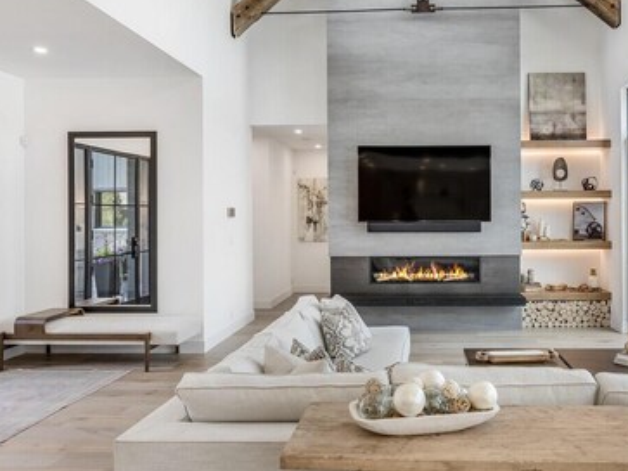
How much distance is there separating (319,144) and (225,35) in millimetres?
2763

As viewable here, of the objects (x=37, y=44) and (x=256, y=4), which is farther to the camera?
(x=256, y=4)

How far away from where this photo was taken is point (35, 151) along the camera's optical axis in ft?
19.5

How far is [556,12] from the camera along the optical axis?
6.35 metres

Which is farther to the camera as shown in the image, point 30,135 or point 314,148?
point 314,148

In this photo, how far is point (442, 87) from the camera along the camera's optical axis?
6214mm

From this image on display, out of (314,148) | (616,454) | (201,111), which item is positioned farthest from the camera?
(314,148)

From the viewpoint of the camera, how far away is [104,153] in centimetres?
590

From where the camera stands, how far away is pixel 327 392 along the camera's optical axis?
1.97 m

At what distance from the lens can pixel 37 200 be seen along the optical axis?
5965mm

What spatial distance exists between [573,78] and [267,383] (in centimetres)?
590

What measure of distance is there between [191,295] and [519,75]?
436cm

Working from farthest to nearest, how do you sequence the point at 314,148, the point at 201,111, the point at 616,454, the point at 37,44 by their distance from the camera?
the point at 314,148 → the point at 201,111 → the point at 37,44 → the point at 616,454

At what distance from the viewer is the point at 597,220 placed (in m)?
6.26

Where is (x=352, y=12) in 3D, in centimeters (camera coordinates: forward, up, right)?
(636, 257, 45)

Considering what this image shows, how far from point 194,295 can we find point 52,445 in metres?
2.32

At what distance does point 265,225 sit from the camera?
831cm

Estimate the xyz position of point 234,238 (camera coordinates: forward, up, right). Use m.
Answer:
(6.67, -0.02, -0.88)

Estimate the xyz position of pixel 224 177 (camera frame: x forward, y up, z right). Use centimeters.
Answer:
(632, 64, -95)

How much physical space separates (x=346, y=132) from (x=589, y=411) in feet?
16.8

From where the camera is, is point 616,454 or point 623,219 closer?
point 616,454

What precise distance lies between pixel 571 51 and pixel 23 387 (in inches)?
257

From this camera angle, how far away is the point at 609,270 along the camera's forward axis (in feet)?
20.1
